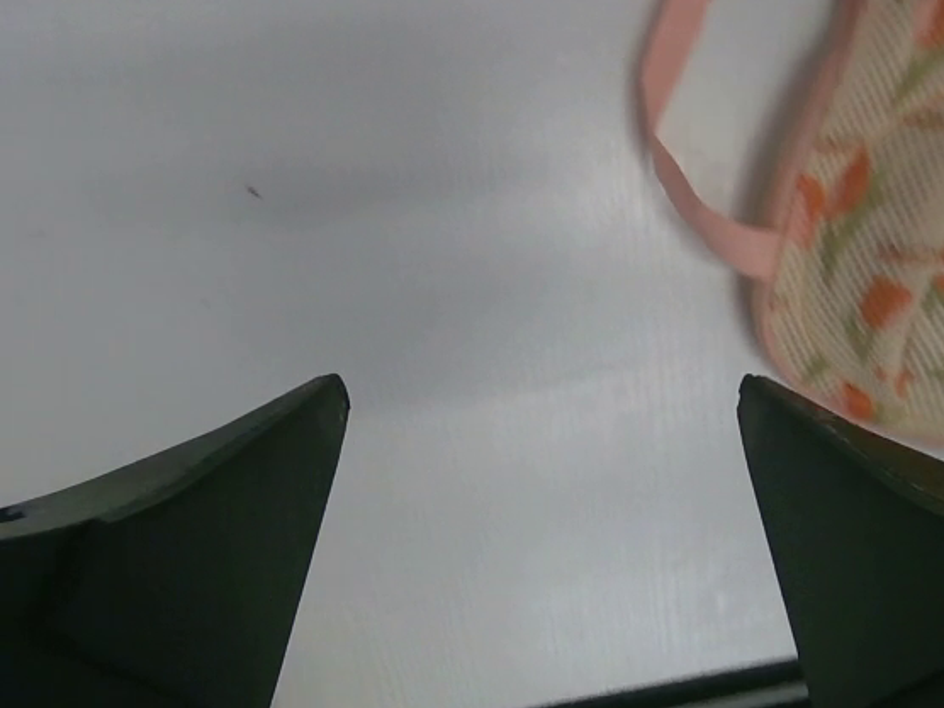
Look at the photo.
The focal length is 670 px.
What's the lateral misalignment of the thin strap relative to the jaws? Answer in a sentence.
Seen from the wrist camera, the thin strap is offset from the fingertips by 3.2 in right.
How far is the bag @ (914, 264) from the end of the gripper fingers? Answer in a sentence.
The Euclidean distance from the gripper fingertips to the bag is 7.0 in.
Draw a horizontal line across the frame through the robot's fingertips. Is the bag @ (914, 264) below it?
No.
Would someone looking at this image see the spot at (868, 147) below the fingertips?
No.
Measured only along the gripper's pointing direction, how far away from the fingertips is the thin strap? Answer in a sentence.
Along where the gripper points, the separation between its tips and the thin strap is 4.2 in.
